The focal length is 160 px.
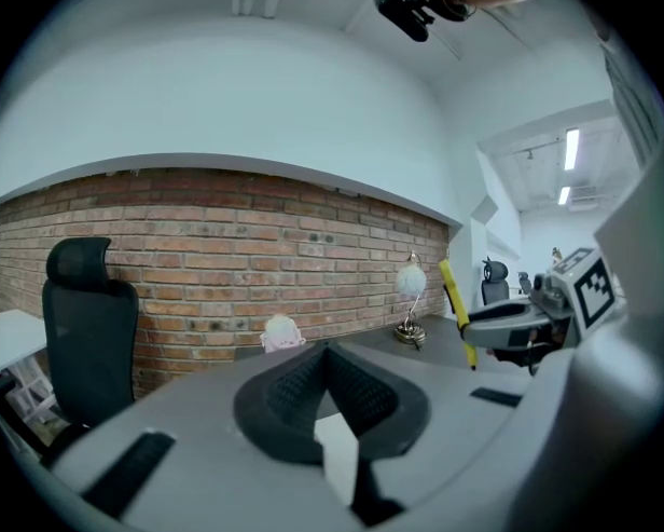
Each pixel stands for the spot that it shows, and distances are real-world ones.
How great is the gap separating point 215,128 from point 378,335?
3.465 ft

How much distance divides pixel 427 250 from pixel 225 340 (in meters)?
1.213

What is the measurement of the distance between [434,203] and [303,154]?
0.790m

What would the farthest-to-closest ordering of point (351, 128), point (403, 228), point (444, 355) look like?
point (403, 228) > point (351, 128) > point (444, 355)

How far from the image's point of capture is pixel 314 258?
669 millimetres

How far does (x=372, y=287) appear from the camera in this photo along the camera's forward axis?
2.636 feet

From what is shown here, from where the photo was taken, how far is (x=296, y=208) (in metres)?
0.633

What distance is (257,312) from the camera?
0.570 m

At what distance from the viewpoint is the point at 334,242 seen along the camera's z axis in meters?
0.710

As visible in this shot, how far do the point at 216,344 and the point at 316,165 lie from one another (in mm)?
757

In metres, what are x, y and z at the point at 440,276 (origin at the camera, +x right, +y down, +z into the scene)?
(0.803, 0.083, 1.082)

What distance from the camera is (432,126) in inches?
36.07

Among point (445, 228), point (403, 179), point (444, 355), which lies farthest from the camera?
point (445, 228)

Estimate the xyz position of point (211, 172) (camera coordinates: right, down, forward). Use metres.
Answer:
(-0.456, -0.357, 0.479)

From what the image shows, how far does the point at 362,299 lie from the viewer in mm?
777

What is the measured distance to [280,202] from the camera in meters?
0.604

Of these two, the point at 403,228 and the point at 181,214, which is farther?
the point at 403,228

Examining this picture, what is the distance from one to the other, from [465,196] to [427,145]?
1.590ft

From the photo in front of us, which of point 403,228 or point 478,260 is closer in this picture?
point 403,228

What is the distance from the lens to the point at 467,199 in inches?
38.06

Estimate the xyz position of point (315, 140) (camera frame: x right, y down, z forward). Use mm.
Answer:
(-61, -470, 517)

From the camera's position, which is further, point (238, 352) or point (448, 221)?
point (448, 221)

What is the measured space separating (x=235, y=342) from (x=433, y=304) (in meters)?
1.213
